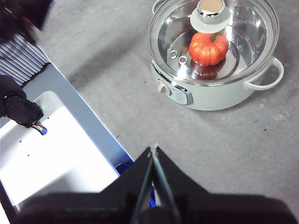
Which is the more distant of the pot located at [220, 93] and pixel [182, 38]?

Probably pixel [182, 38].

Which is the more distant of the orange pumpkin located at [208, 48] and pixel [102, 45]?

Probably pixel [102, 45].

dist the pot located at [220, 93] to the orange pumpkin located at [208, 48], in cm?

Roughly 10.3cm in a straight line.

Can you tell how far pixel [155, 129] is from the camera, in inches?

19.6in from the camera.

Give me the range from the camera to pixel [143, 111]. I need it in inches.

20.5in, roughly.

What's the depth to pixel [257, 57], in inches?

The depth is 15.5in.

